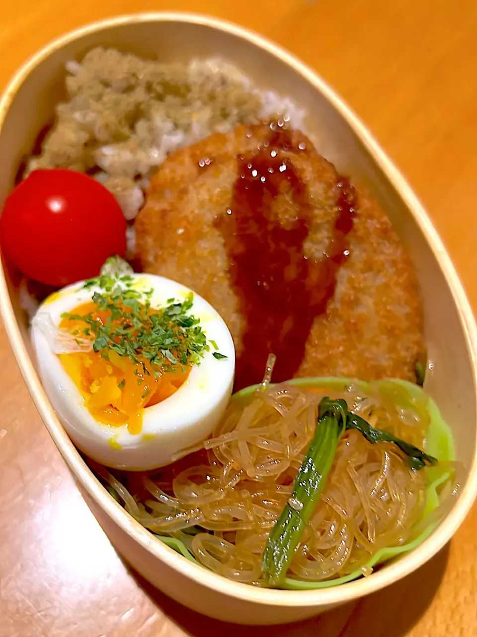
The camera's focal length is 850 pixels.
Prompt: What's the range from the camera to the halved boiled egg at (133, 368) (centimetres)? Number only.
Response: 18

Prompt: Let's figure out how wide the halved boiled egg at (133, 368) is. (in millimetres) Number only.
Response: 44

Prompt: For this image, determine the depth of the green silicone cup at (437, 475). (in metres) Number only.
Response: 0.19

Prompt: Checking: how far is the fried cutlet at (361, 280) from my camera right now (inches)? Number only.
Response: 8

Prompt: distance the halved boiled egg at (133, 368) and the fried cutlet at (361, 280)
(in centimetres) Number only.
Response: 7

